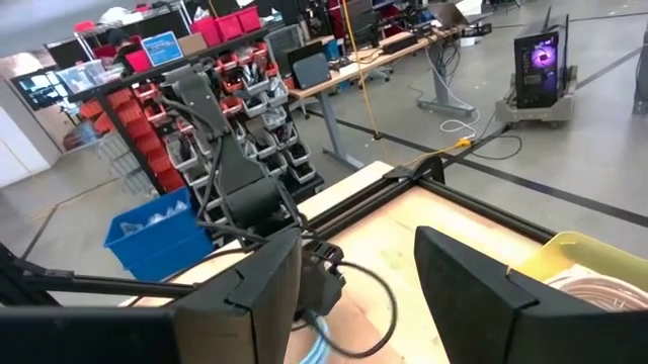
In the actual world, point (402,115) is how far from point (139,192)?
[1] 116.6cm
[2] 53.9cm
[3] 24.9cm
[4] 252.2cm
[4]
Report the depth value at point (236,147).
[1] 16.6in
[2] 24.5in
[1]
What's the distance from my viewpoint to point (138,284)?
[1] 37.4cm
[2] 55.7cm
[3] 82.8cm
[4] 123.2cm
[2]
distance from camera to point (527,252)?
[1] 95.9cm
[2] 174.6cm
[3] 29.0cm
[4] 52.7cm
[4]
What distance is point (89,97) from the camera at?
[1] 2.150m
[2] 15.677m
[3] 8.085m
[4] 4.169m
[1]
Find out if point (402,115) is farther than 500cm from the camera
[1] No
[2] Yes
[1]
